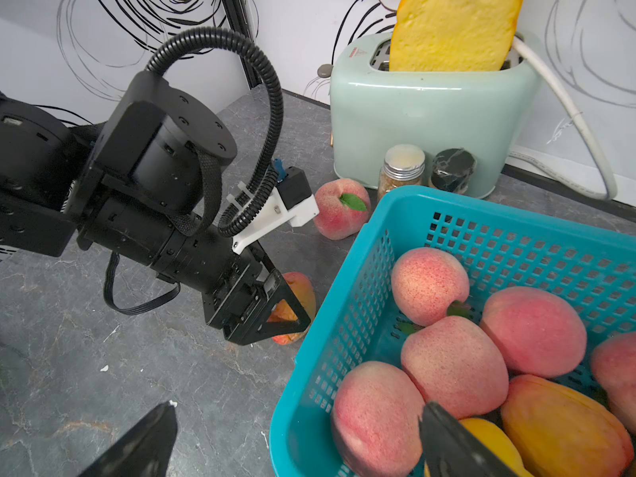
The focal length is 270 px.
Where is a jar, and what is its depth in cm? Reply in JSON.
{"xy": [400, 169], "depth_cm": 28.3}
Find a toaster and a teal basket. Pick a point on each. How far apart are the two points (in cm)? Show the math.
Toaster: at (427, 124), depth ≈ 30.2 cm
Teal basket: at (340, 285), depth ≈ 23.3 cm
Gap in the image plane ≈ 19.3 cm
Depth gap = 30.2 − 23.3 = 6.9 cm
Straight-line distance = √(gap in the image plane² + depth gap²) = √(19.3² + 6.9²) = 20.5 cm
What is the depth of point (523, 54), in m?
0.247
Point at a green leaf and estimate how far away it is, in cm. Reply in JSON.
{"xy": [354, 202], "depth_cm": 33.0}
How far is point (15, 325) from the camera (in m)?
0.417
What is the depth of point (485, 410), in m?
0.207
